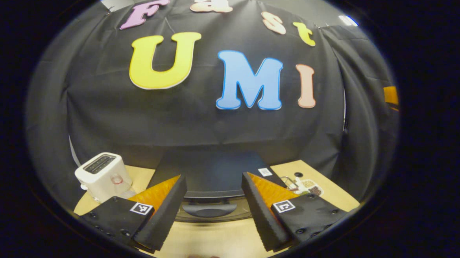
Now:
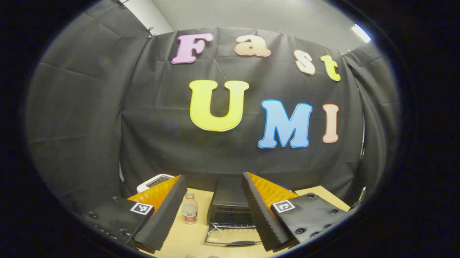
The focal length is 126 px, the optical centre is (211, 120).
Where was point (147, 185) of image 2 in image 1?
[85, 168]
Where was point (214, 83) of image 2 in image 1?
[160, 37]
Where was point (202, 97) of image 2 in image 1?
[144, 54]
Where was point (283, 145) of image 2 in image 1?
[249, 105]
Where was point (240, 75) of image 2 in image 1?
[192, 28]
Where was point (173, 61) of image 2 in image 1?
[121, 27]
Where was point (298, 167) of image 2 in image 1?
[271, 135]
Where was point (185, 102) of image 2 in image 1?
[126, 62]
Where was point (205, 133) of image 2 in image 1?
[149, 94]
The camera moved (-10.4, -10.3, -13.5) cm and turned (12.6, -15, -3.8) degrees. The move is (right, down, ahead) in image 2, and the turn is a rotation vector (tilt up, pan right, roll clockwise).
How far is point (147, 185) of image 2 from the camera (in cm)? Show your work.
In image 1: (85, 168)
Lens distortion: too large to triangulate
Depth by eye ≈ 42.2 cm
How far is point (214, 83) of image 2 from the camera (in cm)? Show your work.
In image 1: (160, 37)
Lens distortion: too large to triangulate
Depth by eye ≈ 71.5 cm
